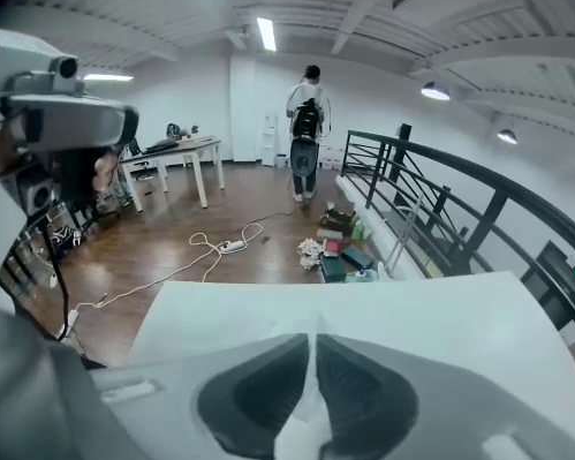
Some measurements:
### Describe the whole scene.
This is an indoor space with a dark wooden floor, white walls and bright ceiling lights. A person stands with their back to the camera near the far wall, with a table to the left and a railing to the right. A cable and a pile of assorted items lie on the floor, and the gripper is over a white surface in the foreground.

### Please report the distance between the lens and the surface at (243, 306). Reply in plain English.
Depth: 23 centimetres.

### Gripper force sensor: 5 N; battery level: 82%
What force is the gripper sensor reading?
5 N

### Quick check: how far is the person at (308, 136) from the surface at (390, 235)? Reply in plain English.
I'd say 146 centimetres.

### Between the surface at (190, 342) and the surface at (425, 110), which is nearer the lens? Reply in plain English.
It's the surface at (190, 342).

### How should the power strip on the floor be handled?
Hold its casing, keep it dry, and avoid pulling the cable.

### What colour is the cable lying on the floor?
The cable on the floor is white.

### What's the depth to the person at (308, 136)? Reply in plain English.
Looks like 194 centimetres.

